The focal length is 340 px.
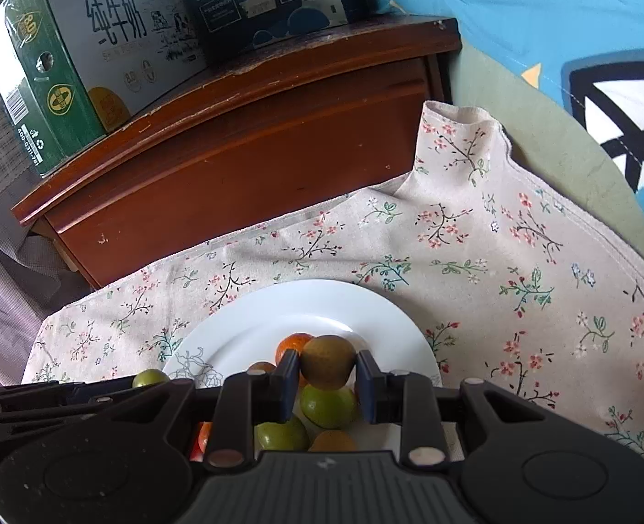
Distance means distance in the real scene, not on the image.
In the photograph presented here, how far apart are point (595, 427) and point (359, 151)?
29.2 centimetres

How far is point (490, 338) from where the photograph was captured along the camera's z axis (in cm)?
20.1

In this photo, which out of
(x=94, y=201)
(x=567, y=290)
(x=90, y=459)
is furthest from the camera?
(x=94, y=201)

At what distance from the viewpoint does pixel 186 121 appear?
25.1cm

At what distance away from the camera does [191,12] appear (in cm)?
40.0

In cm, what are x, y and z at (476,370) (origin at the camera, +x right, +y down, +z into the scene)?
(9.6, 6.7, 18.9)

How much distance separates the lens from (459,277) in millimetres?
237

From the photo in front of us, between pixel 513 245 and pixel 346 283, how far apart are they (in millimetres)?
134

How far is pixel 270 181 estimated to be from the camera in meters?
0.320

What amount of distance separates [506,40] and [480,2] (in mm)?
40

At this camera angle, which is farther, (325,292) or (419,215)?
(419,215)

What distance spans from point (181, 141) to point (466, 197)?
0.261 m

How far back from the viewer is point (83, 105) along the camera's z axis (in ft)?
0.732

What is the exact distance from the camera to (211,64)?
1.531ft

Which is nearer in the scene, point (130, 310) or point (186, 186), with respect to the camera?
point (186, 186)

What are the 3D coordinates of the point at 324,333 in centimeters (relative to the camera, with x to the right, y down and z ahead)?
(0.2, 5.0, 23.9)

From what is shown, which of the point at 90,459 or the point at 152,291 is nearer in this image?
the point at 90,459

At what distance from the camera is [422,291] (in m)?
0.240

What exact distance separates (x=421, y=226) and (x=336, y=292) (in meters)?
0.102

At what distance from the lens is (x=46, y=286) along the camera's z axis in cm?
46.5

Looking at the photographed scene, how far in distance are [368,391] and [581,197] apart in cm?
15.9

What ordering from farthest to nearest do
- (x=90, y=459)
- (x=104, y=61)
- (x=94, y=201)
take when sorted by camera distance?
(x=94, y=201) → (x=104, y=61) → (x=90, y=459)

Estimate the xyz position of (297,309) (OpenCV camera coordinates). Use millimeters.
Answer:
(-19, 36, 256)
